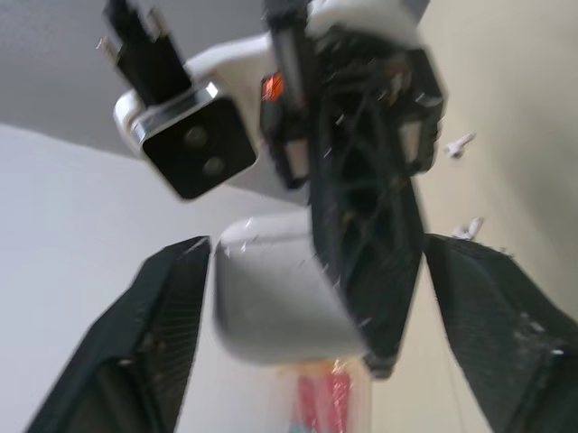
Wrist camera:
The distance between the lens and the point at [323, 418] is 450 millimeters.
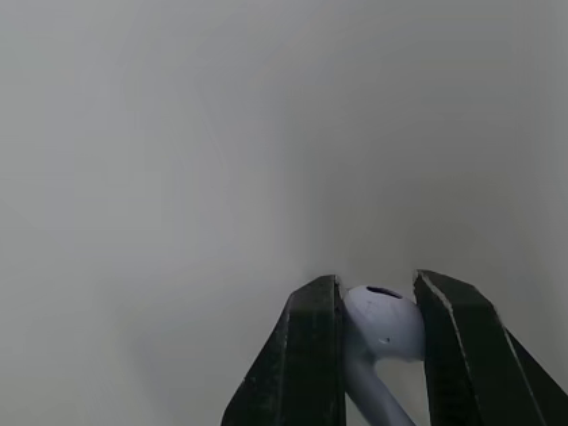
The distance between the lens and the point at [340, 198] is 97 millimeters.
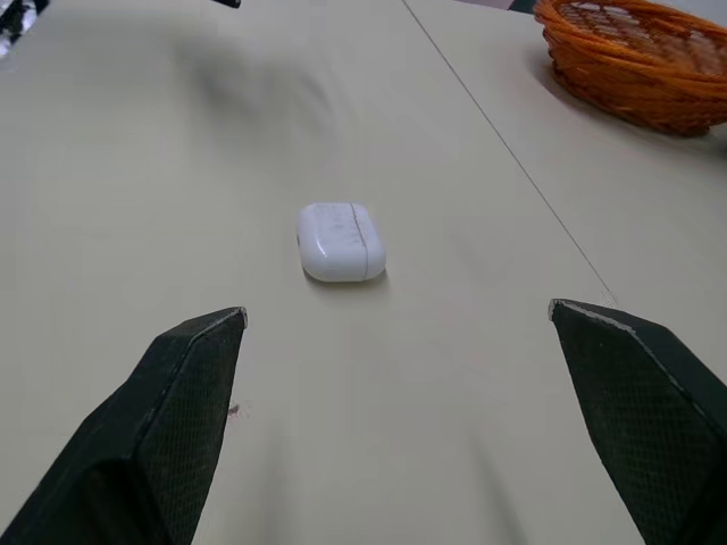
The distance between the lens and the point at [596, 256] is 304 millimeters.
